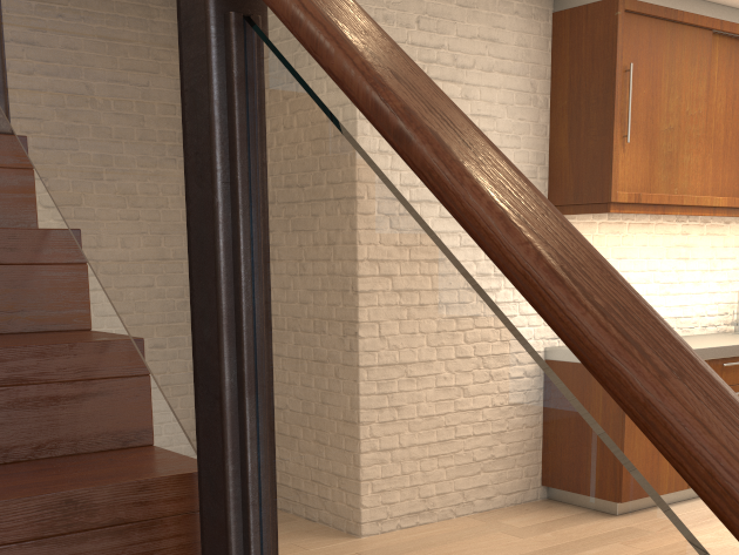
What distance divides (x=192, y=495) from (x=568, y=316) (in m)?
0.87

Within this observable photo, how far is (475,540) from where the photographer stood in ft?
3.44

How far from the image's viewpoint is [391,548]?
116cm

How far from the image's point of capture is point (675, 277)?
21.7 ft

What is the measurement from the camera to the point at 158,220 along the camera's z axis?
1.61 metres

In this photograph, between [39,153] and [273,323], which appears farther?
[39,153]

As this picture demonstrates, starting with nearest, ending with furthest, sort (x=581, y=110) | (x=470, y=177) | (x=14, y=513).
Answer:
(x=470, y=177) → (x=14, y=513) → (x=581, y=110)

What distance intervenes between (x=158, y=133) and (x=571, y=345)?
0.91 metres

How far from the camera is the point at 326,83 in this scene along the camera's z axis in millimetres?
5286

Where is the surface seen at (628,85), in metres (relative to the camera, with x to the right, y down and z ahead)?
(1.36, -0.99, 5.63)

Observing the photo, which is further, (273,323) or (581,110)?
(581,110)

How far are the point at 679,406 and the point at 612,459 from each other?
4.7 inches

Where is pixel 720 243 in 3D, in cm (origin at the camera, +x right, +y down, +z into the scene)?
(233, -22, 690)

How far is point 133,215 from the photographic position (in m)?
1.68

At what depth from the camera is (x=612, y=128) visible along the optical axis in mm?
5529

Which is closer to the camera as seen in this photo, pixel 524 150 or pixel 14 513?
pixel 14 513

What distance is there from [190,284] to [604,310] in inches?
28.7

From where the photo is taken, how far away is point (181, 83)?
1454 mm

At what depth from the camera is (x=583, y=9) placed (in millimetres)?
5698

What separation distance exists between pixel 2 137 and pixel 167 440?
13.9 ft

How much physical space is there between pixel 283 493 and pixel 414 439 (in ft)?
0.99

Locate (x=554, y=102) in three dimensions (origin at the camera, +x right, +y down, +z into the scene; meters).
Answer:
(1.02, -0.94, 5.86)

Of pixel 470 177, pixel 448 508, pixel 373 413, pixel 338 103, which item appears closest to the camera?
pixel 470 177
